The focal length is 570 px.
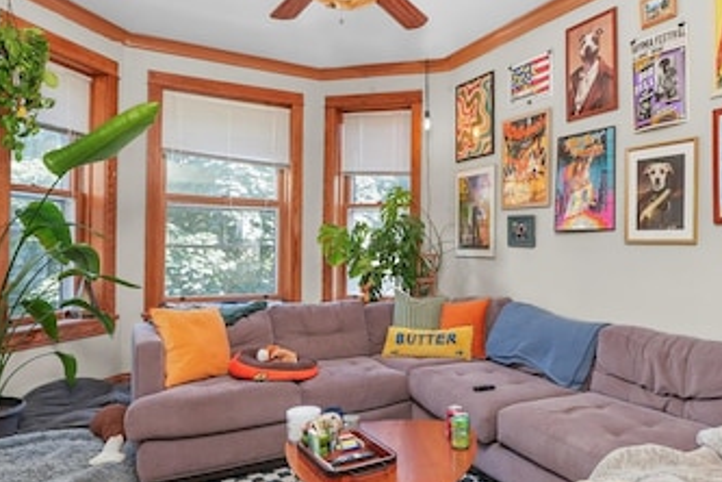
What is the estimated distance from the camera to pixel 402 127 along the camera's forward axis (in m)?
4.97

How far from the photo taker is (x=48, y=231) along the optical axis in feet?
11.0

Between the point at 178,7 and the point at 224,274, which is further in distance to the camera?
the point at 224,274

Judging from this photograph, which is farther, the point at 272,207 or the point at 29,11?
the point at 272,207

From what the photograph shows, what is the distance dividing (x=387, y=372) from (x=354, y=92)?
8.74 feet

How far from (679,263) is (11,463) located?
334 cm

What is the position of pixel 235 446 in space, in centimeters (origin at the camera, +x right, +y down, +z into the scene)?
(-60, 103, 297)

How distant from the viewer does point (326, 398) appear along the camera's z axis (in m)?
3.13

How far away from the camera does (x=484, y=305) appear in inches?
150

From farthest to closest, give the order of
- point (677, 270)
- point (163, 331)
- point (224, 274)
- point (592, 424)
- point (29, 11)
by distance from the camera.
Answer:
point (224, 274)
point (29, 11)
point (163, 331)
point (677, 270)
point (592, 424)

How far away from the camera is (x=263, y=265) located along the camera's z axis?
5032 millimetres

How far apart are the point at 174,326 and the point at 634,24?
3.02m

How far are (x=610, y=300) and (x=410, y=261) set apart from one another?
1.54 metres

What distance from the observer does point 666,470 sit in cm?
159

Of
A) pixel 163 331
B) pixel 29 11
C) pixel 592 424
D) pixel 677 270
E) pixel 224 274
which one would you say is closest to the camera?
pixel 592 424

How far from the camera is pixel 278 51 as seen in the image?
4715 mm

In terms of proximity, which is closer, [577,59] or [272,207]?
[577,59]

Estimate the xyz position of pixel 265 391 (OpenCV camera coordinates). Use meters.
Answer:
(-0.46, 0.78, 3.05)

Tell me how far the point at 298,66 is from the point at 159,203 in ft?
5.27

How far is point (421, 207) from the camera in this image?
4839 mm

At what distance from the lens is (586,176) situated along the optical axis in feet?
10.8

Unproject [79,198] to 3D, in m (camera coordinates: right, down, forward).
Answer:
(-1.92, -0.29, 4.36)

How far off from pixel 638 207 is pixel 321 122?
9.76 feet
